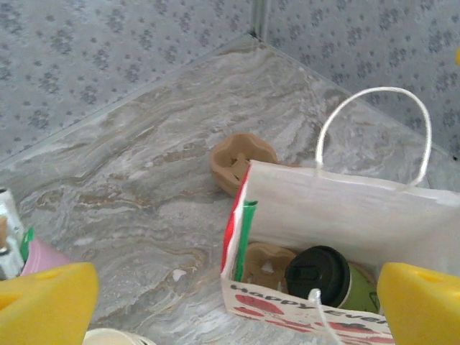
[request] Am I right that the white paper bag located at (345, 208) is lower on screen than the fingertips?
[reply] no
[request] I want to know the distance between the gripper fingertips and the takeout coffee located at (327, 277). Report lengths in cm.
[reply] 28.8
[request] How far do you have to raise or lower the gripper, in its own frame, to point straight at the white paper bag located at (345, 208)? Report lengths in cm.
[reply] down by 9.7
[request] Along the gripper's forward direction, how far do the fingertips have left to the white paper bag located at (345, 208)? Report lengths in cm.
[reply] 19.4
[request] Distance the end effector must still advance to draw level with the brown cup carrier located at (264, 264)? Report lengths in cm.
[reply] 28.2
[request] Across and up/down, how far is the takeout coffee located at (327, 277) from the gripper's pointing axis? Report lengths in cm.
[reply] right by 11.1, then down by 19.0
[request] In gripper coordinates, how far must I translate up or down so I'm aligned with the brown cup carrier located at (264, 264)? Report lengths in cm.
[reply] down by 26.2
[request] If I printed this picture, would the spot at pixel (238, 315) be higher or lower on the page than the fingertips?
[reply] lower
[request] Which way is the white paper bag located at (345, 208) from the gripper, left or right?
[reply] right
